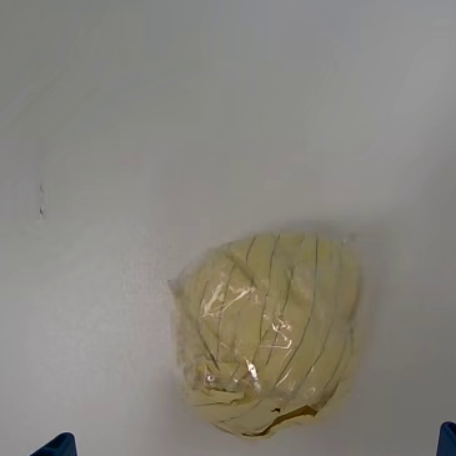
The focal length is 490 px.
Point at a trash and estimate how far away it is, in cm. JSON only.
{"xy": [271, 331], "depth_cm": 13.8}
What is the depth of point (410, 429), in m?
0.200
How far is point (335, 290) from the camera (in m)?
0.143
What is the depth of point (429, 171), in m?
0.194
